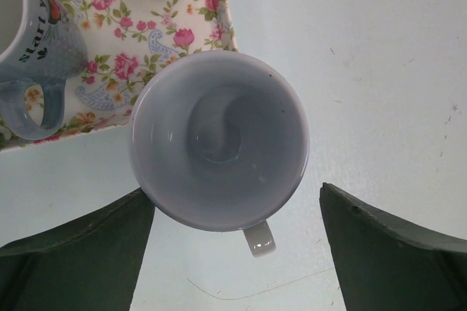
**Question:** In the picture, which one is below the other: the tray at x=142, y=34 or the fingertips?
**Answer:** The fingertips

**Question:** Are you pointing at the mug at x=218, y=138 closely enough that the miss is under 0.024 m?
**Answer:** Yep

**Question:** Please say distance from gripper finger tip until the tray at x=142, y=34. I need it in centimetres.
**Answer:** 14.9 cm

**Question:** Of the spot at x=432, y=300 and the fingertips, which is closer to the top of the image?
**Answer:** The fingertips

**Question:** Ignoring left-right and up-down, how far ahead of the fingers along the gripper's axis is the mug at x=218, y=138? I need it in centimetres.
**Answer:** 4.5 cm

